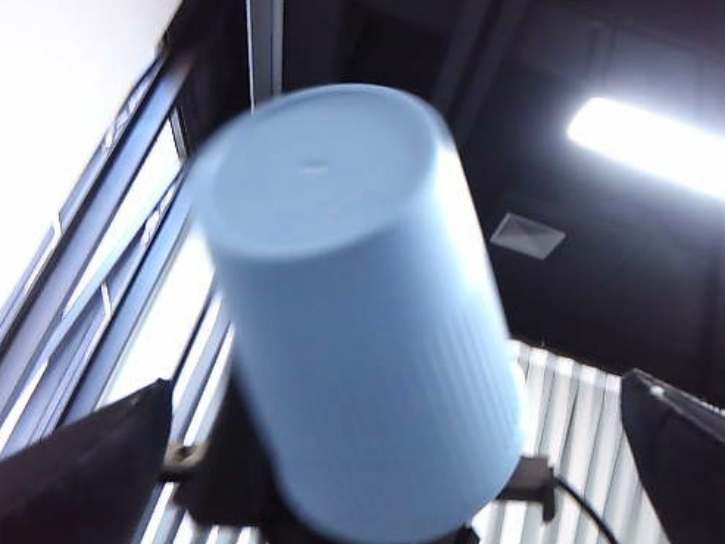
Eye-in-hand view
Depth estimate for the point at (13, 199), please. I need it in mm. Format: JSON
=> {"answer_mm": 1185}
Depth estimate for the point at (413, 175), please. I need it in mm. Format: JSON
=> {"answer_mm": 150}
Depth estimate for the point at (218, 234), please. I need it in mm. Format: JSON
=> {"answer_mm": 155}
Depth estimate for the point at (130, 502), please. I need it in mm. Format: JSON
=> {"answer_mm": 116}
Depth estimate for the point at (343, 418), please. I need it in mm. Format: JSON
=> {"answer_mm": 170}
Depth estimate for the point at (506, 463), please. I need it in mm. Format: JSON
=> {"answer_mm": 189}
